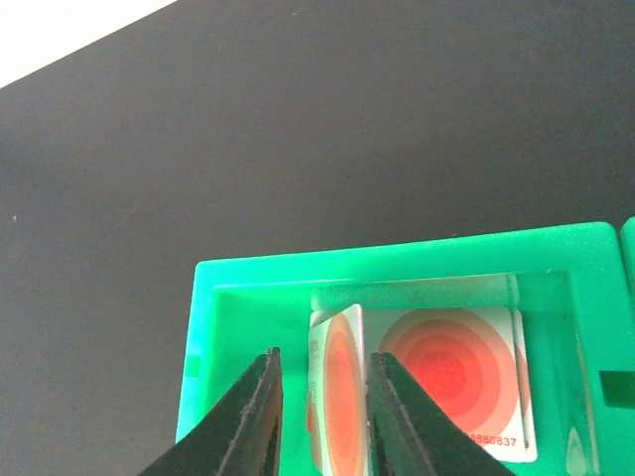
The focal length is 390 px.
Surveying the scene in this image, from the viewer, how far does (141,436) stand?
0.225m

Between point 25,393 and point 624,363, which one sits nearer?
point 624,363

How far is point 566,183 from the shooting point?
0.161 m

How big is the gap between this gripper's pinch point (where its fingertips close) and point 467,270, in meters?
0.044

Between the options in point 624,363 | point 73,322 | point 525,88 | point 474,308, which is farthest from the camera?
point 73,322

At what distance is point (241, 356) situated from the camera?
5.30 inches

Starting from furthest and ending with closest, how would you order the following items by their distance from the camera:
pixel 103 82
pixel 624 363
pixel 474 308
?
1. pixel 103 82
2. pixel 474 308
3. pixel 624 363

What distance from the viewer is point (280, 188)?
229mm

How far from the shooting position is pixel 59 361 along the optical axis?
0.279 meters

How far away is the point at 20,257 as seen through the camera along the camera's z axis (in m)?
0.344

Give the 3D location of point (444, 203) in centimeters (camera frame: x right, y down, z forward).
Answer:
(6.1, -1.7, 18.2)

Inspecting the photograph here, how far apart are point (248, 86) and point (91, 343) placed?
0.685ft

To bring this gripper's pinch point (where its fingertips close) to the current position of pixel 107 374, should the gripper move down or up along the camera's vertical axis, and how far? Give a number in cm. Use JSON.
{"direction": "down", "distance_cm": 5.5}

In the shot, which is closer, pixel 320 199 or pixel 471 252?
pixel 471 252

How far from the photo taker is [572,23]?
0.586ft

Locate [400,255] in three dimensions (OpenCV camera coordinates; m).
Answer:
(0.023, 0.004, 0.104)

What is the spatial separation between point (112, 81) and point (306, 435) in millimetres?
351

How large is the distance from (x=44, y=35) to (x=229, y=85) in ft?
0.928

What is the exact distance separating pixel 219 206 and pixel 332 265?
15.2 centimetres

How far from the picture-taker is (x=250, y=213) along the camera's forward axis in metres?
0.235

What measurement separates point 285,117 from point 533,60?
0.449ft

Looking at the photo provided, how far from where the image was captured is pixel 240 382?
0.076 m

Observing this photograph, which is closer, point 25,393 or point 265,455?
point 265,455

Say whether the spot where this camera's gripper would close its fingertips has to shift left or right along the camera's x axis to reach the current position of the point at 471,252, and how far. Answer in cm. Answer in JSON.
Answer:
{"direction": "right", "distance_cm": 3.6}

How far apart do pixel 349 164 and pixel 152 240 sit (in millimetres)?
149

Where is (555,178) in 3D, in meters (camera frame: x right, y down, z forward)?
(0.103, -0.026, 0.164)

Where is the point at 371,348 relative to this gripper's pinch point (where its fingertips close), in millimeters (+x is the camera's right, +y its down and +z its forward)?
(22, 13, 68)
